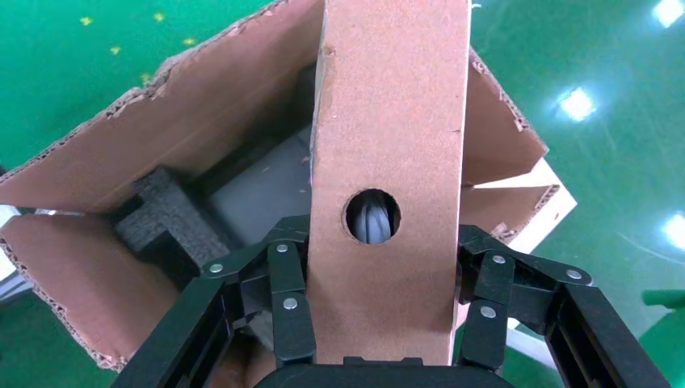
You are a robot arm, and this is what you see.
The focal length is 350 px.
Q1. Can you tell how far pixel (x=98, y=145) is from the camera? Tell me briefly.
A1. Approximately 30 centimetres.

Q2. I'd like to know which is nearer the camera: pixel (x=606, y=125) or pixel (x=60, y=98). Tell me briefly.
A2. The nearer one is pixel (x=60, y=98).

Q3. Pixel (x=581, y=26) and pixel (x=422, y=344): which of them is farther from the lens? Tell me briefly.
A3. Looks like pixel (x=581, y=26).

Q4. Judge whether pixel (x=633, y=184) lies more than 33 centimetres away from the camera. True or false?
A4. true

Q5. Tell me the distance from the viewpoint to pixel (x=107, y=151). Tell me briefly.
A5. The depth is 32 centimetres.

